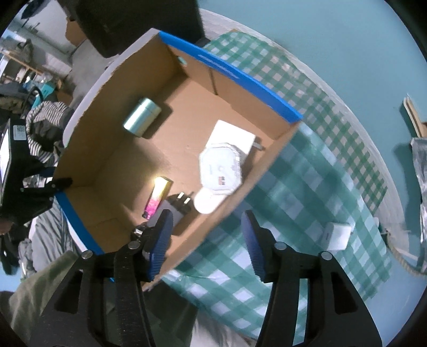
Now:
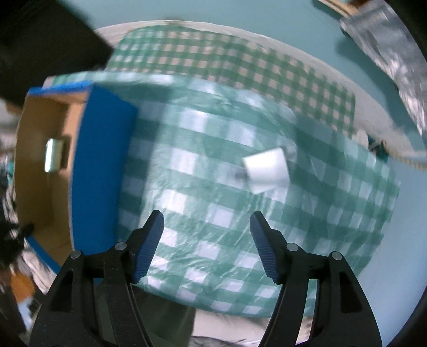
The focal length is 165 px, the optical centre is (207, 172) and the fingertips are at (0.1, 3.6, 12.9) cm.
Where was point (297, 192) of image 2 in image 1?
[339, 256]
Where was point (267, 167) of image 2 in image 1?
[338, 237]
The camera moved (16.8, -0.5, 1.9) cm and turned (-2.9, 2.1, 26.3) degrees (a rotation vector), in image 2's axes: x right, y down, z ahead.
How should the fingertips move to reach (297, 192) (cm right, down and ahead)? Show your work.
Same point in image 1: (339, 256)
Lens distortion: too large to triangulate
Estimated depth: about 20.8 cm
Right of the camera: about 12.9 cm
Down from the camera: about 2.8 cm
From the fingertips = (right, down, depth) - fingertips = (12.9, 2.8, 20.8) - (0.1, 3.6, 12.9) = (12.8, -0.8, 7.9) cm
If I closed now, would that point be between the fingertips? no
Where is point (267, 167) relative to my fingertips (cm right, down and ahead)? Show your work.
Same point in image 1: (338, 237)
Lens distortion: too large to triangulate
Estimated depth: about 18.5 cm
Right of the camera: about 7.1 cm
Down from the camera: about -0.6 cm
From the fingertips = (right, down, depth) - fingertips = (7.1, -0.6, 18.5) - (0.1, 3.6, 12.9) = (7.0, -4.2, 5.6) cm
If I closed now, would that point be between the fingertips? no
